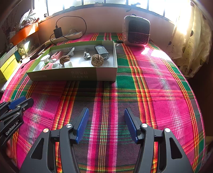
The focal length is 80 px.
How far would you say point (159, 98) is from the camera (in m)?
0.141

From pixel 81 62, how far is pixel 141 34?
24.8 centimetres

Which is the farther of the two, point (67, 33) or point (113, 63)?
point (67, 33)

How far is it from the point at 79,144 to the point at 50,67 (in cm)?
20.0

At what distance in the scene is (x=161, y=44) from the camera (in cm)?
46.3

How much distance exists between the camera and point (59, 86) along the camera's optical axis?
0.522ft

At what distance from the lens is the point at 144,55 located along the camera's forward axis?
0.250 metres

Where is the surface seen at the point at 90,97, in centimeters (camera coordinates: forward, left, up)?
(14.3, 2.7, -1.5)

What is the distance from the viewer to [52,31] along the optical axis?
1.308 feet

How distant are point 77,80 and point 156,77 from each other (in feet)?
0.624

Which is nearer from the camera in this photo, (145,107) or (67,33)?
(145,107)

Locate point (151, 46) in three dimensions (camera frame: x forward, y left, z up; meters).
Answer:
(0.328, -0.230, 0.218)

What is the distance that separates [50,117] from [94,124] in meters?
0.081

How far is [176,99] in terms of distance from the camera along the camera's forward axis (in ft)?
0.448

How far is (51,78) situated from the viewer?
16.1 cm

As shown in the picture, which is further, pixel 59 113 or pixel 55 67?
pixel 55 67

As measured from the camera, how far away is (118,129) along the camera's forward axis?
4.29 inches
